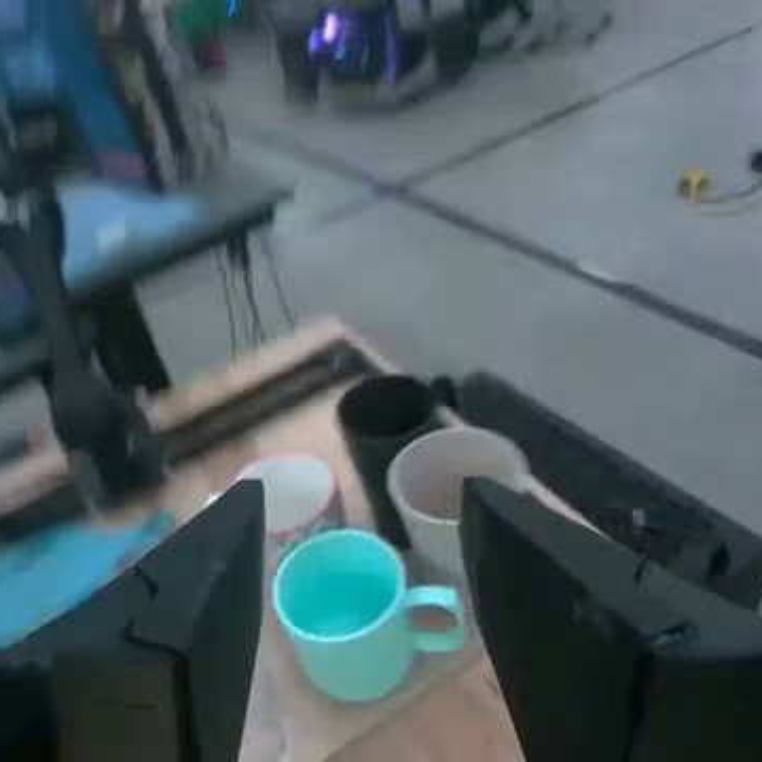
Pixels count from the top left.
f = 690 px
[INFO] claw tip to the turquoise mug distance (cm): 38.5
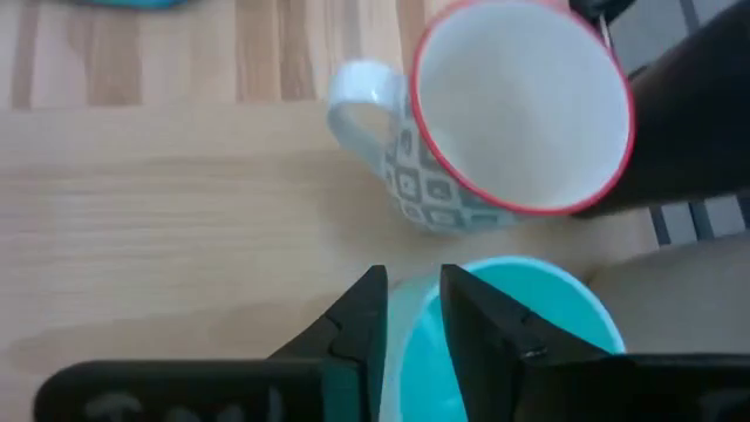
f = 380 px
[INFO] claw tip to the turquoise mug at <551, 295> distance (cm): 6.7
